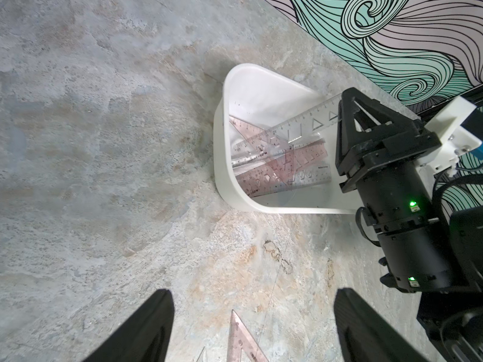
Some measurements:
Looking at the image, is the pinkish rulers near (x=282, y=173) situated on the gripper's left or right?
right
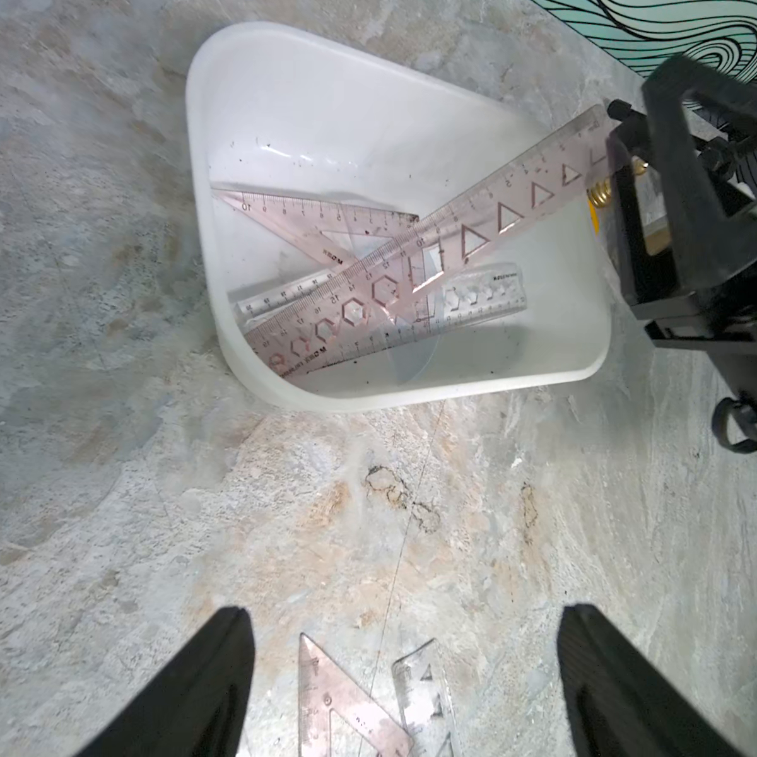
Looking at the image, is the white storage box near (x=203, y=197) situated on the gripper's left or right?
left
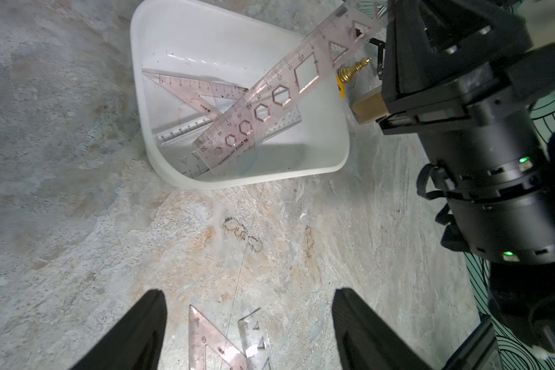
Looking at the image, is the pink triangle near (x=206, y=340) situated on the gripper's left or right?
left
